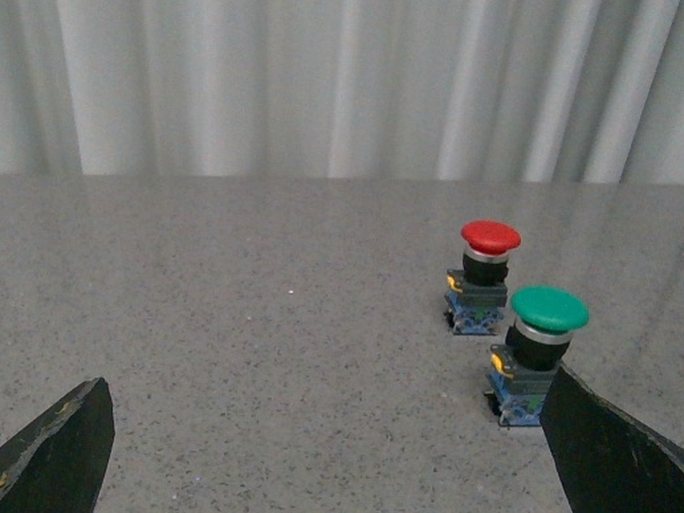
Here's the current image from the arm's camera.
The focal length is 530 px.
1. how far do I still have to push forward to be even with the green btn at (540, 338)
Tell me briefly.
Looks like 14.4 centimetres.
2. Q: lateral offset of the green btn at (540, 338) from the end effector's fingertips. Tell me briefly.
About 13.1 centimetres right, I think.
